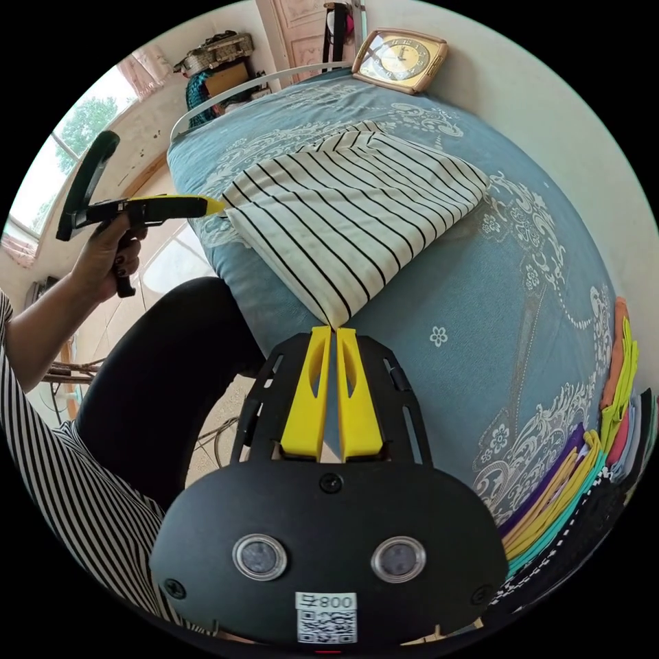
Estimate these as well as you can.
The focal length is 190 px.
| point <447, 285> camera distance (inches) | 8.5 |
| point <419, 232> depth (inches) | 7.9 |
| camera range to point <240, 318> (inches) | 9.5 |
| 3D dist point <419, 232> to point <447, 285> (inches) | 2.9 |
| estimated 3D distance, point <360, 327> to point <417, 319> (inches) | 2.7 |
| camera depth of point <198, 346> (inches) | 8.4 |
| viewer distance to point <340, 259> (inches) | 7.5 |
